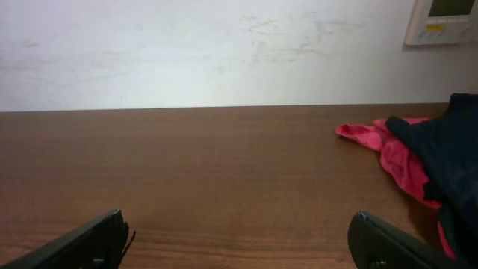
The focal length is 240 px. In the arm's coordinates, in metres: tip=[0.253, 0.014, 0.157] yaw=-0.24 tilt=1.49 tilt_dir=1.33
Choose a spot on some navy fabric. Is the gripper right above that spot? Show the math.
Navy fabric: at (452, 146)
Spot straight below the gripper: below the picture
Offset right in the picture ≈ 0.283 m
Offset up in the picture ≈ 0.208 m
Picture right, in the arm's axes = (cos(yaw), sin(yaw)) = (cos(-0.24), sin(-0.24)) = (0.971, -0.238)
Picture up, in the arm's axes = (-sin(yaw), cos(yaw)) = (0.238, 0.971)
Move = offset right * picture right + offset up * picture up = 0.283 * (0.971, -0.238) + 0.208 * (0.238, 0.971) = (0.324, 0.135) m
Goal = tip + move = (0.253, 0.014) + (0.324, 0.135) = (0.577, 0.149) m
Length of the move = sqrt(0.324^2 + 0.135^2) = 0.351 m
Lined up (within 0.02 m)? 0.351 >= 0.02, so no
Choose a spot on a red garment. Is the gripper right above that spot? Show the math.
Red garment: at (388, 152)
Spot straight below the gripper: below the picture
Offset right in the picture ≈ 0.236 m
Offset up in the picture ≈ 0.259 m
Picture right, in the arm's axes = (cos(yaw), sin(yaw)) = (cos(-0.24), sin(-0.24)) = (0.971, -0.238)
Picture up, in the arm's axes = (-sin(yaw), cos(yaw)) = (0.238, 0.971)
Move = offset right * picture right + offset up * picture up = 0.236 * (0.971, -0.238) + 0.259 * (0.238, 0.971) = (0.291, 0.195) m
Goal = tip + move = (0.253, 0.014) + (0.291, 0.195) = (0.544, 0.209) m
Length of the move = sqrt(0.291^2 + 0.195^2) = 0.350 m
Lined up (within 0.02 m)? 0.350 >= 0.02, so no
